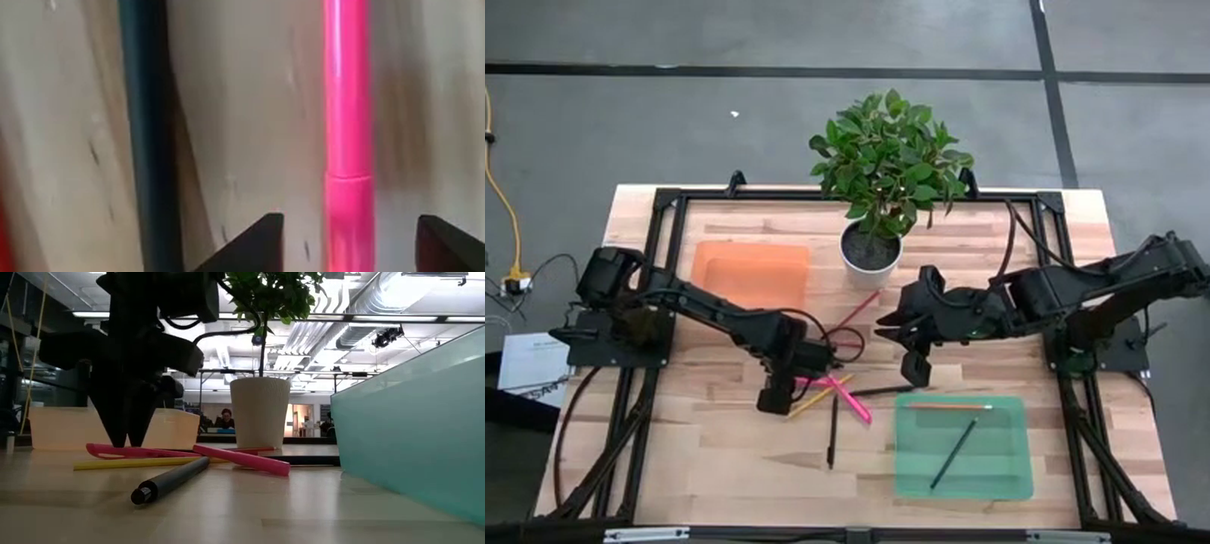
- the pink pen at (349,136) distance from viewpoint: 0.108 metres
